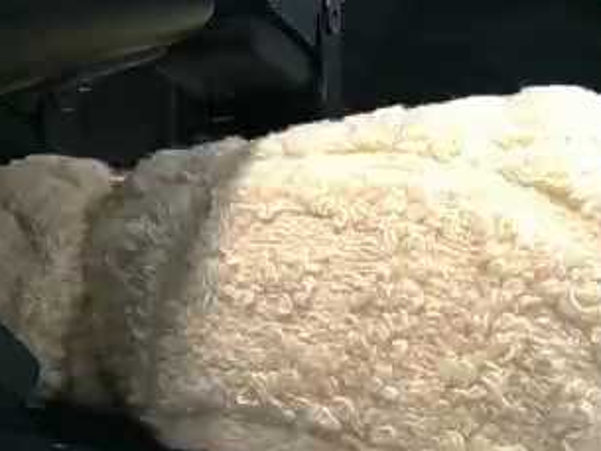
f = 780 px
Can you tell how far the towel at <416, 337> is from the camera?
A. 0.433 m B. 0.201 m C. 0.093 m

C. 0.093 m

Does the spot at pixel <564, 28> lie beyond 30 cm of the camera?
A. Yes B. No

A. Yes

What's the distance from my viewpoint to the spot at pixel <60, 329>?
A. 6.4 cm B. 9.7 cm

B. 9.7 cm

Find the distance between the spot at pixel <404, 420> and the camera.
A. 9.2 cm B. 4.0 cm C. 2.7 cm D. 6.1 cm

A. 9.2 cm

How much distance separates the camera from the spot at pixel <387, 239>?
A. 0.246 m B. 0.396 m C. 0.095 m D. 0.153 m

C. 0.095 m

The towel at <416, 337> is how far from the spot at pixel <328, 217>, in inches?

0.7 in

